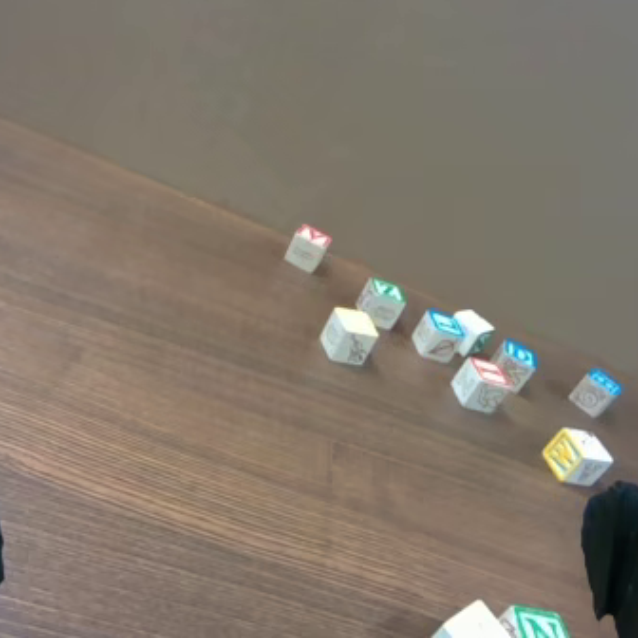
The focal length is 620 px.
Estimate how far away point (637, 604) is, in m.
0.085
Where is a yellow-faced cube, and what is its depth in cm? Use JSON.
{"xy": [578, 458], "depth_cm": 44.6}
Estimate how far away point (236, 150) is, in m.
0.600
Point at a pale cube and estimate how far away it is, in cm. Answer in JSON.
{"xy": [350, 333], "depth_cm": 45.8}
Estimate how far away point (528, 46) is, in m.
0.537
